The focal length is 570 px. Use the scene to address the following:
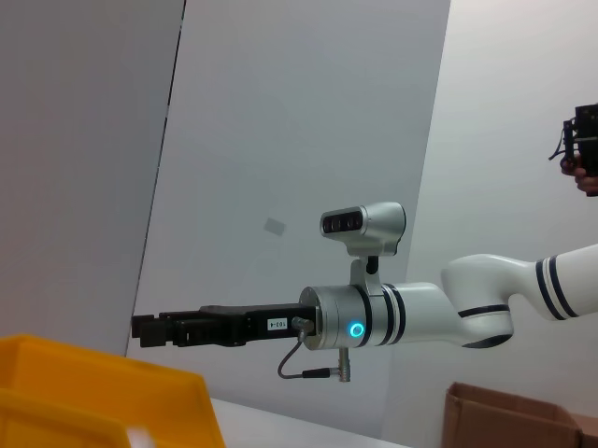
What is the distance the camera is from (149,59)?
2.641ft

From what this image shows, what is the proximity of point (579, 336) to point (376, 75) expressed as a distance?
2055 millimetres

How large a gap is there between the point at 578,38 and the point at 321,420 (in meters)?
2.036

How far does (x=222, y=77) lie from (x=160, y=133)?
0.128 m

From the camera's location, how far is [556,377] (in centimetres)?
244.6

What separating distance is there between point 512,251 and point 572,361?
593 millimetres

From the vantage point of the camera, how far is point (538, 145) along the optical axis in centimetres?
224.8

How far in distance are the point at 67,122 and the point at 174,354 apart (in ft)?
1.268

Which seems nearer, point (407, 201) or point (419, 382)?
point (407, 201)

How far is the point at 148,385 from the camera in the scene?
1.628ft

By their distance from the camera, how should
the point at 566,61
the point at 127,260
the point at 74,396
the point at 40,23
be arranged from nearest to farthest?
1. the point at 74,396
2. the point at 40,23
3. the point at 127,260
4. the point at 566,61

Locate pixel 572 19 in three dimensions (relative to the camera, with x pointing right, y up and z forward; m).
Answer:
(1.088, 0.812, 2.237)

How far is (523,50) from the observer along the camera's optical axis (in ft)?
7.421

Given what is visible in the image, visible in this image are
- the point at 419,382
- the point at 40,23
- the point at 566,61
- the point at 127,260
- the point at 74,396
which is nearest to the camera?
the point at 74,396

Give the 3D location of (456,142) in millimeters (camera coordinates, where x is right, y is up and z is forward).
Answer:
(657, 341, 2299)

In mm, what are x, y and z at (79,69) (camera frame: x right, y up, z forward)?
(-245, 181, 660)

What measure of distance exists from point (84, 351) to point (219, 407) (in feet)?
1.020

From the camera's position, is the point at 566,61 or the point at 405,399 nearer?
the point at 566,61

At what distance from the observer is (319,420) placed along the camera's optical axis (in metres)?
0.824

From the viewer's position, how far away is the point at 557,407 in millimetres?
2388

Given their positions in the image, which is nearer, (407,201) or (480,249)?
(407,201)

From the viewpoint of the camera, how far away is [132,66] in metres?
0.767

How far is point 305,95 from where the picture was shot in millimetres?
852
